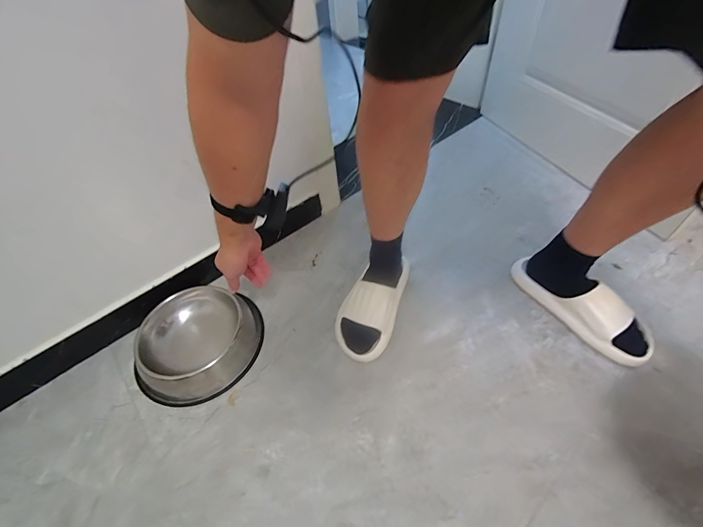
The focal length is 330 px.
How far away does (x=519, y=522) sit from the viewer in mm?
501

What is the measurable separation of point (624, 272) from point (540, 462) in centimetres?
51.3

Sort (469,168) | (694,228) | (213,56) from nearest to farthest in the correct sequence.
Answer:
(213,56)
(694,228)
(469,168)

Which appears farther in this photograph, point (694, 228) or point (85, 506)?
point (694, 228)

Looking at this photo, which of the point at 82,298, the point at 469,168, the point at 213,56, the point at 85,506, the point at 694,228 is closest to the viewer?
the point at 213,56

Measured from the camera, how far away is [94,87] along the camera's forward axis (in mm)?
433

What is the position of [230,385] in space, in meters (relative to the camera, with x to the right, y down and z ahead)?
(-0.247, 0.249, 0.683)

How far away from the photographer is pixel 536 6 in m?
0.972

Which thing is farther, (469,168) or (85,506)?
(469,168)

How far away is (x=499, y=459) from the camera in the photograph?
563 mm

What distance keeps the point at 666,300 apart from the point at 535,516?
0.557 metres

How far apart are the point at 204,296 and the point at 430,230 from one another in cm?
61.1

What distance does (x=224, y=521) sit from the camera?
53.9 centimetres

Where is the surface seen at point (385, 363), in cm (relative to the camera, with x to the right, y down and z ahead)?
(6.9, 20.4, 68.5)

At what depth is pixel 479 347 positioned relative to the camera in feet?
2.265

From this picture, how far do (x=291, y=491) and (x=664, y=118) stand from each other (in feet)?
2.583

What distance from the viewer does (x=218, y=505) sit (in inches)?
21.80

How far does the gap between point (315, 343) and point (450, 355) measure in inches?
11.25

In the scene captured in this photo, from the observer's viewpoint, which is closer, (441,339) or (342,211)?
(441,339)

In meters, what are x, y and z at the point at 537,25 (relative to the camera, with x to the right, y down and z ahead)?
(0.548, -0.702, 0.987)

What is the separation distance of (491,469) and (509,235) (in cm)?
58.9

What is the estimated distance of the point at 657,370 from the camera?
63.2 cm

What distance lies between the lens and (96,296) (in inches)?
27.15
